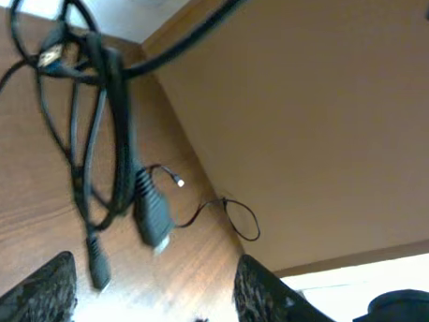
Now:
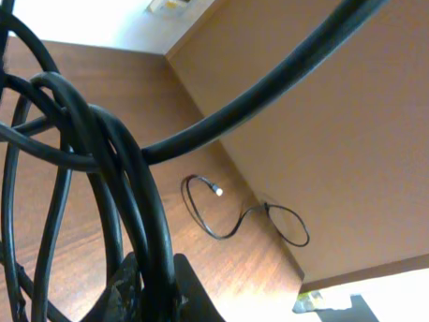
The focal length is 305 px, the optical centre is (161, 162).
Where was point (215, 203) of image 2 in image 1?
[176, 193]
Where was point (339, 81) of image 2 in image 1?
[301, 89]
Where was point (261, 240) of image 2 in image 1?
[216, 232]
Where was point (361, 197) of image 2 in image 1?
[308, 199]
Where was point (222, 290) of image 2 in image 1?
[174, 276]
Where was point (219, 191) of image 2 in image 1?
[181, 182]
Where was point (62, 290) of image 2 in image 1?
[16, 263]
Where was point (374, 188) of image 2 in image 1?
[321, 191]
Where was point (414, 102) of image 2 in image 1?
[362, 116]
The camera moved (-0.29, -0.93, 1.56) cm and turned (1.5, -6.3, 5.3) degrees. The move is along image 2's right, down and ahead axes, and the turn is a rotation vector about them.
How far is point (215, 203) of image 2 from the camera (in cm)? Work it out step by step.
Match in image 1: (176, 193)
Lens distortion: small
Corrected for the turn = (176, 193) rotated by (-1.5, 6.3, -5.3) degrees = (213, 198)
Parallax in y = 198 - 203 = -5 px, too small to triangulate
Depth ~ 75.8 cm
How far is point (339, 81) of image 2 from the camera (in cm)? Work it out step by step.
Match in image 1: (301, 89)
Lens distortion: small
Corrected for the turn = (301, 89) rotated by (-1.5, 6.3, -5.3) degrees = (335, 79)
Parallax in x = 335 - 339 = -4 px, too small to triangulate
Depth ~ 72.6 cm
